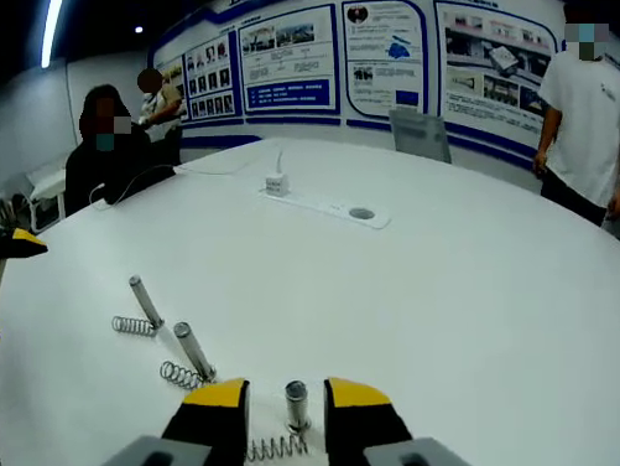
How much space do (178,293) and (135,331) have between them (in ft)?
0.23

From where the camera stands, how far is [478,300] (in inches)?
9.48

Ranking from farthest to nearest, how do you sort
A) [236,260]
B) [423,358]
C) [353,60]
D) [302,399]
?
1. [353,60]
2. [236,260]
3. [423,358]
4. [302,399]

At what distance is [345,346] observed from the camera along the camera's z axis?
201 mm

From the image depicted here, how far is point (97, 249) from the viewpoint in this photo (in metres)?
0.34

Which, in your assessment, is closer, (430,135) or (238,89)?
(430,135)

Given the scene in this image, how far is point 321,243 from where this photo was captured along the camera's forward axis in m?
0.34

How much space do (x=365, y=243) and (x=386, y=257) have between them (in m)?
0.04

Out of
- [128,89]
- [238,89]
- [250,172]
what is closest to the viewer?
[250,172]

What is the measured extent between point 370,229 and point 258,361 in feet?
0.83

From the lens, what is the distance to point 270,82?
7.687 feet

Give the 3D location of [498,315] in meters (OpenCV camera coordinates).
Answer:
(0.208, 0.082, 0.219)

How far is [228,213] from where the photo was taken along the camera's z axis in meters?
0.43

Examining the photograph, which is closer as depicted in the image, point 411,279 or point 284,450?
point 284,450

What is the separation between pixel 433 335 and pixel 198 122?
12.642ft

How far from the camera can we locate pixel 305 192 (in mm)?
508

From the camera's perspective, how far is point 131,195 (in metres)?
0.58

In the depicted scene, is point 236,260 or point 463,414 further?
point 236,260

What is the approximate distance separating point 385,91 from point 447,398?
2141 millimetres

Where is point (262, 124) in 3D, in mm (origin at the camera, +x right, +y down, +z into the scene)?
(-495, -1206, 2669)

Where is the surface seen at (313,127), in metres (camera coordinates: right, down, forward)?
(0.049, -1.013, 2.347)

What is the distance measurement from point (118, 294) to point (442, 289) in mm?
384

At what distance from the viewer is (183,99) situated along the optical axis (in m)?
3.18
